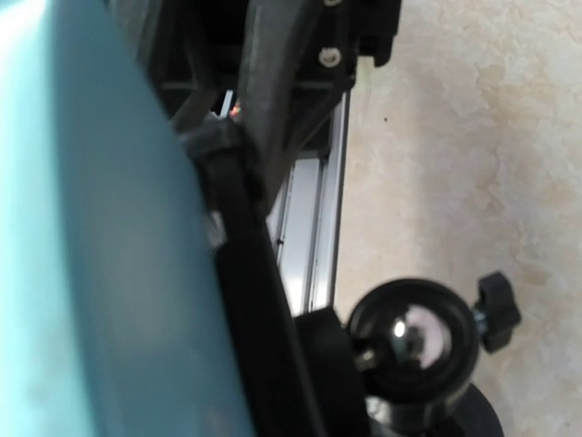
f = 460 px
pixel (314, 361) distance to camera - 0.083 m.
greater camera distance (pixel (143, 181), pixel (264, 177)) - Pixel (264, 177).
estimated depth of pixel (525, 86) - 0.380 m.
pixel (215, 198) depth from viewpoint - 0.088 m.
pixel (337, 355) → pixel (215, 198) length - 0.037 m.
